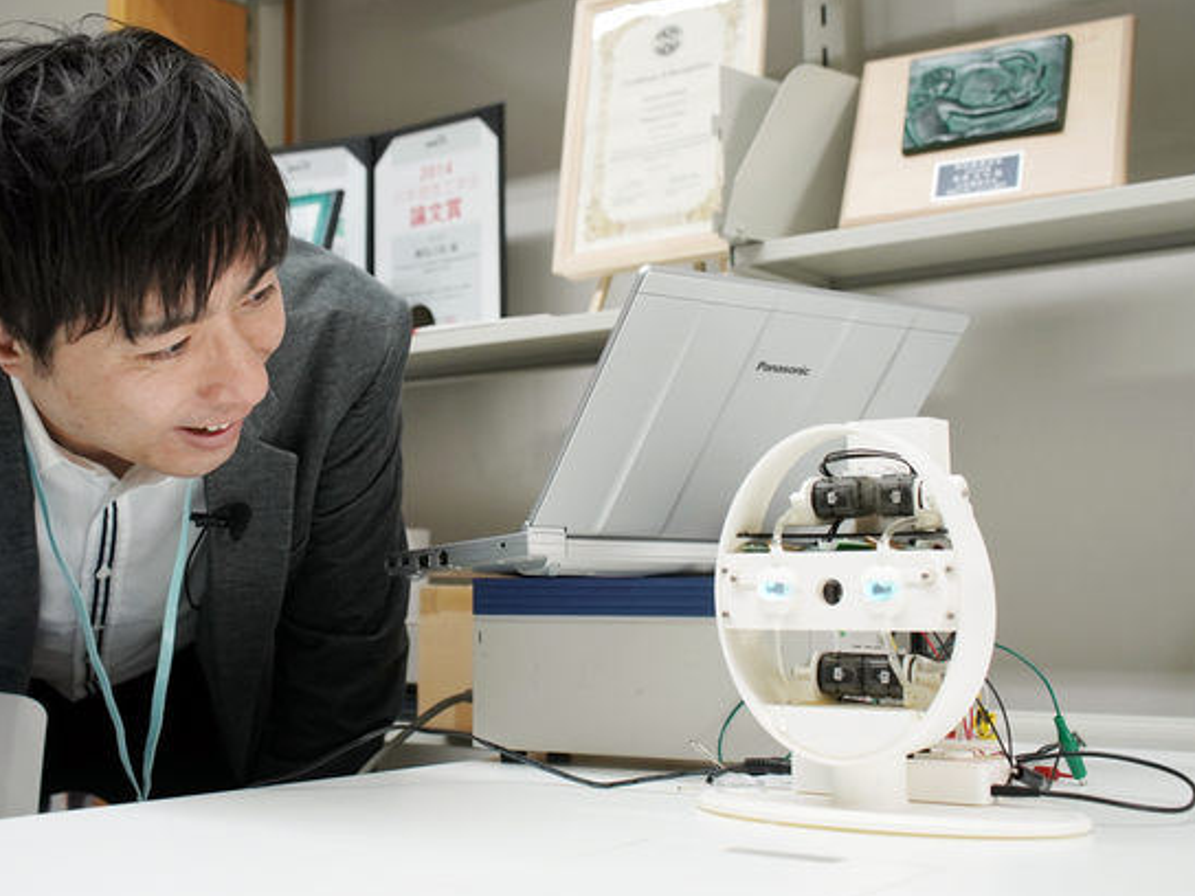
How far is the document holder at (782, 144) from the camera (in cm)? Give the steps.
Edge pixels: (800, 64), (800, 234)
Real size: about 18.5 cm
Size in pixels = 234 - 64 = 170 px
Focal length: about 1330 px
Depth = focal length * real size / size in pixels = 1330 * 18.5 / 170 = 144.7 cm
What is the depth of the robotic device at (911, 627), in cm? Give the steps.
Edge pixels: (893, 421), (896, 835)
Real size: about 23.2 cm
Size in pixels = sqrt((896 - 893)^2 + (835 - 421)^2) = 414 px
Depth = focal length * real size / size in pixels = 1330 * 23.2 / 414 = 74.5 cm
